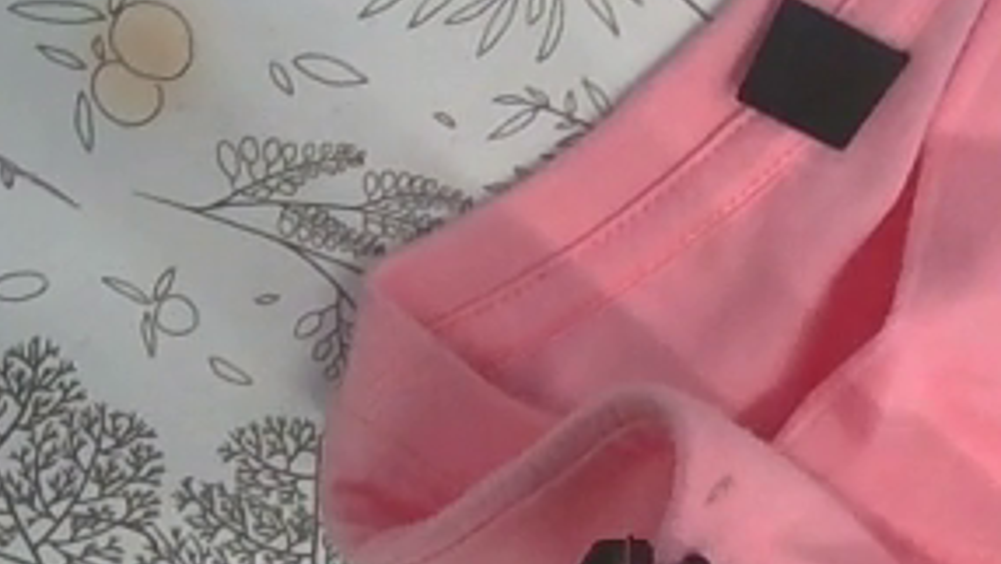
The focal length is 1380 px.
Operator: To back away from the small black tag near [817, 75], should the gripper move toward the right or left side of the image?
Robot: Left.
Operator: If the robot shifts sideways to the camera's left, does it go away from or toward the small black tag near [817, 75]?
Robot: Away from.
